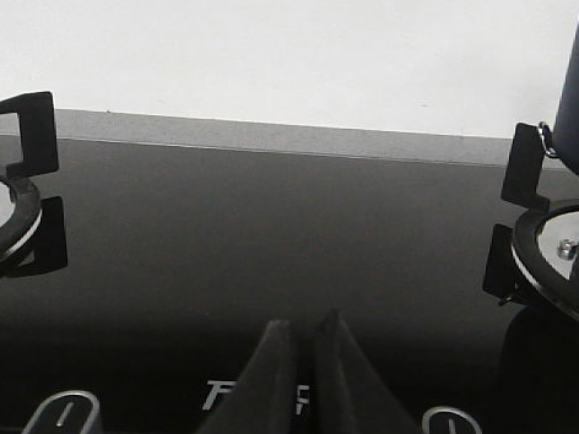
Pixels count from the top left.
- Report the depth value at pixel x=366, y=130. [centimetres] Roughly is fine.
= 54
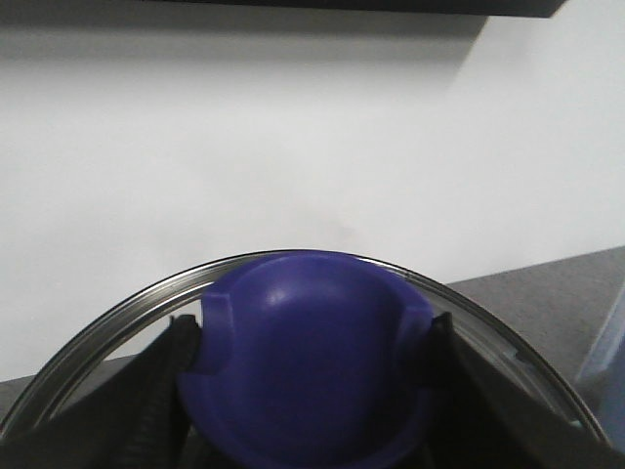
- Report the depth value at pixel x=116, y=325. [centimetres] Roughly is fine.
= 16
